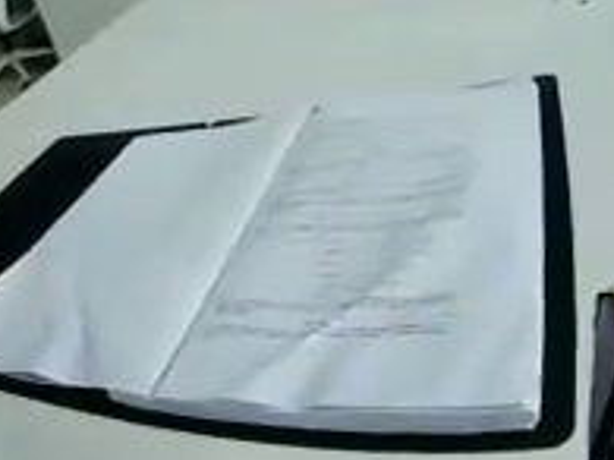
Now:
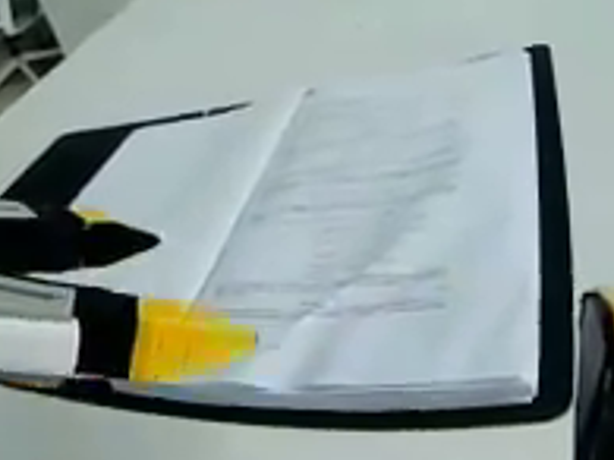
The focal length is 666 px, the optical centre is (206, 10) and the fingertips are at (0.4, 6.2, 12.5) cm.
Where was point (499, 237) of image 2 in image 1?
[504, 264]
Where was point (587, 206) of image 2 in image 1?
[590, 238]
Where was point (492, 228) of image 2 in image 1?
[498, 255]
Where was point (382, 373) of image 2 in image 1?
[386, 395]
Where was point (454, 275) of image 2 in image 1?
[460, 301]
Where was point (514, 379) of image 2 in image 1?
[517, 406]
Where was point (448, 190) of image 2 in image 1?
[454, 216]
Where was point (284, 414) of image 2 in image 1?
[288, 432]
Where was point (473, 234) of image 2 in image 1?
[479, 260]
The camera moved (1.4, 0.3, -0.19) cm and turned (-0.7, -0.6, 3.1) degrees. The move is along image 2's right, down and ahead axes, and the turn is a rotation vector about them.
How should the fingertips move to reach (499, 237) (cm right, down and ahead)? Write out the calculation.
In image 1: (504, 264)
Lens distortion: too large to triangulate
Depth ≈ 29.1 cm
Right of the camera ≈ 14.4 cm
Down from the camera ≈ 11.2 cm
Offset = (right, down, depth) - fingertips = (14.4, 11.2, 29.1) - (0.4, 6.2, 12.5) = (14.0, 5.0, 16.6) cm
Between the fingers? no
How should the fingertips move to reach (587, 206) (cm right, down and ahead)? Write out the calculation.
In image 1: (590, 238)
Lens distortion: too large to triangulate
Depth ≈ 29.4 cm
Right of the camera ≈ 19.7 cm
Down from the camera ≈ 10.2 cm
Offset = (right, down, depth) - fingertips = (19.7, 10.2, 29.4) - (0.4, 6.2, 12.5) = (19.3, 4.0, 16.9) cm
Between the fingers? no
